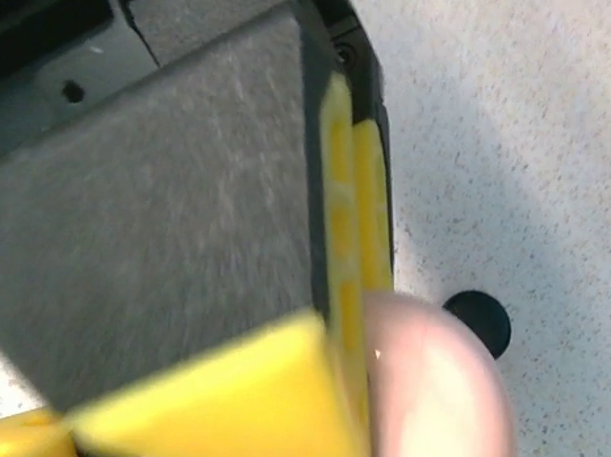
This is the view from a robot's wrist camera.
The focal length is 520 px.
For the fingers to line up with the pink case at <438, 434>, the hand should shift 8 mm right.
